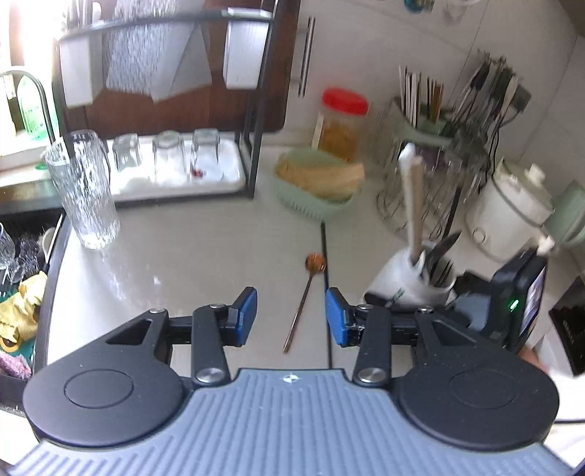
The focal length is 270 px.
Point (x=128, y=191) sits 16.1 inches from the camera.
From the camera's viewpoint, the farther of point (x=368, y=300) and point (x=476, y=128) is point (x=476, y=128).
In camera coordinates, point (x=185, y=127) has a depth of 16.9 inches.
